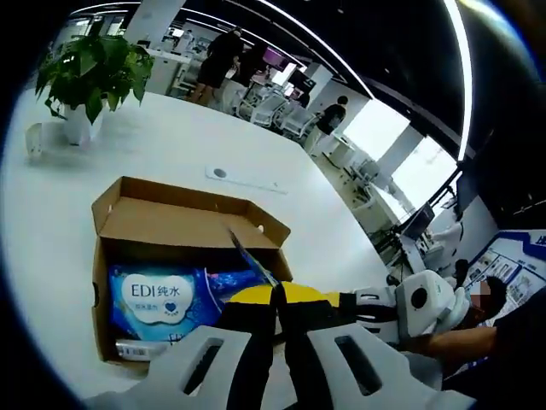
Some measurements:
Q1. What distance separates point column 241, row 90 from the camera? Reply in plain English.
A1. About 7.5 feet from the camera.

Q2. What distance separates point column 387, row 143 from the camera? Reply in plain English.
A2. About 14.5 feet from the camera.

Q3. What distance separates point column 171, row 217 from the camera? Reply in plain English.
A3. About 0.9 feet from the camera.

Q4. What distance separates point column 362, row 256 from the camera? Reply in plain English.
A4. About 2.1 feet from the camera.

Q5. What distance separates point column 222, row 98 from the camera? Reply in plain English.
A5. About 7.5 feet from the camera.

Q6. What distance separates point column 421, row 151 from the camera? Reply in plain English.
A6. About 12.1 feet from the camera.

